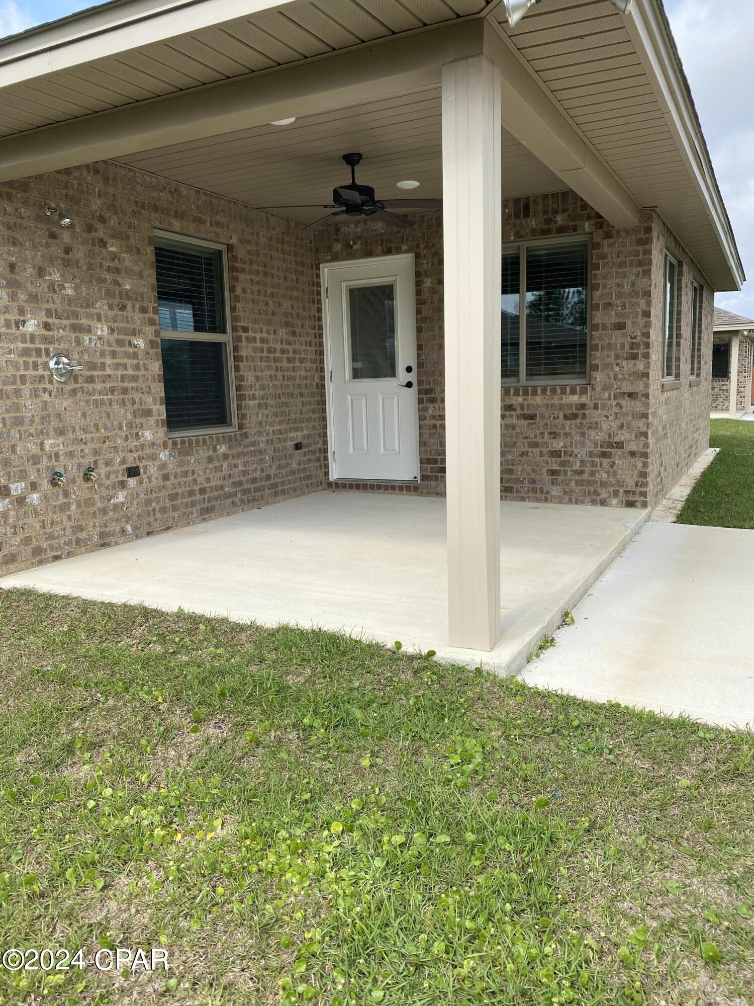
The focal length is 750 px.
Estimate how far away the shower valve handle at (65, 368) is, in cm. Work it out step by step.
Edge pixels: (54, 380), (76, 362)
True size: about 17.8 cm
Size in pixels = sqrt((76 - 54)^2 + (380 - 362)^2) = 28 px
Distance from the camera = focal length * true size / size in pixels = 750 * 17.8 / 28 = 476.8 cm
